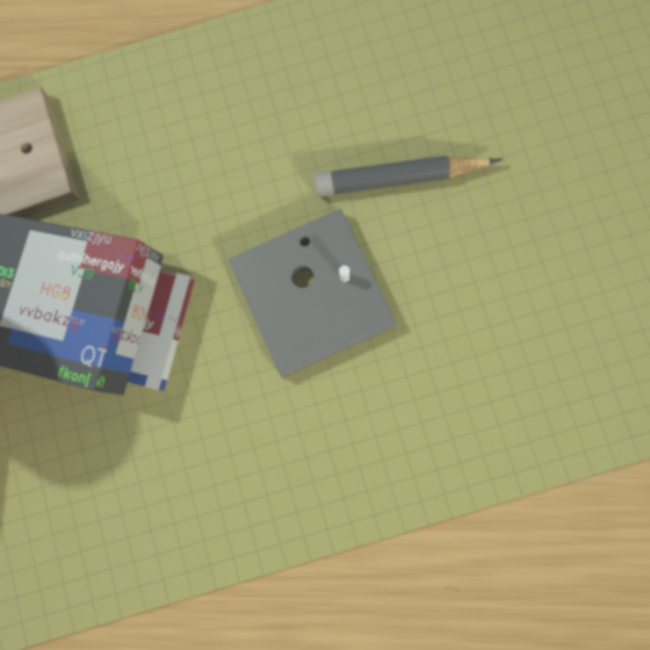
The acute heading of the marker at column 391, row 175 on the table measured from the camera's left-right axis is 7°.
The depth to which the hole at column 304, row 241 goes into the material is 7 mm.
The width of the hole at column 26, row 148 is 6 mm.
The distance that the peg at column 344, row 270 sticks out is 13 mm.
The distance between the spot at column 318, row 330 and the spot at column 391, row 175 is 81 mm.
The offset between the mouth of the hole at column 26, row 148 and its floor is 6 mm.
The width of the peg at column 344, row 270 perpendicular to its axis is 5 mm.
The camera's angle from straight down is 9°.
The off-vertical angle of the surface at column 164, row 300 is 90°.
